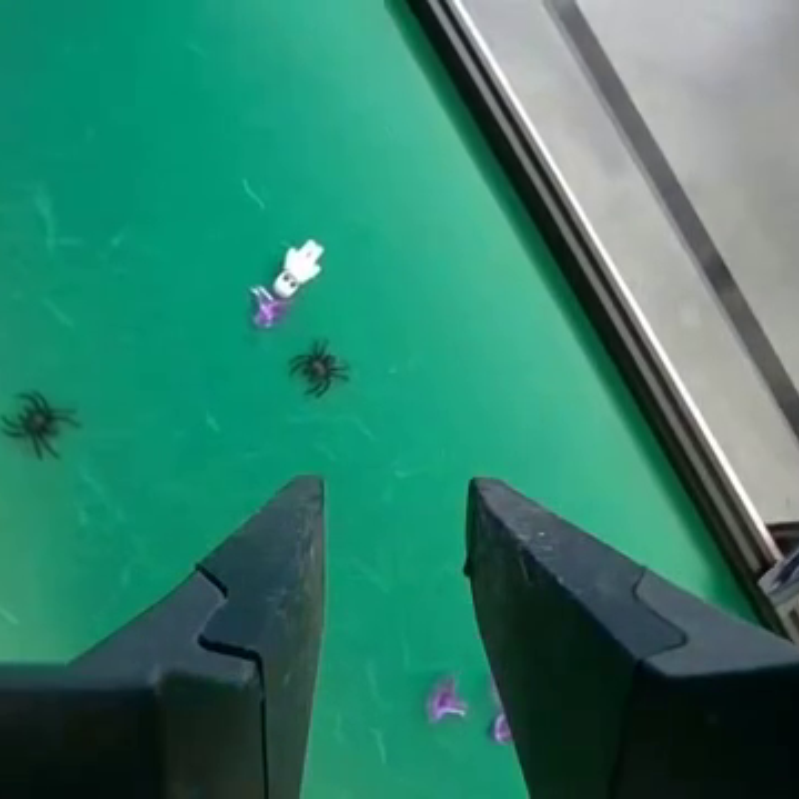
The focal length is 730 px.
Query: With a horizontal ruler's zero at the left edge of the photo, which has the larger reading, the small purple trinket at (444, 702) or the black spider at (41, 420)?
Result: The small purple trinket.
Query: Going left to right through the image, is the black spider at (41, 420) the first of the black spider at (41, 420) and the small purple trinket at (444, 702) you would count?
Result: Yes.
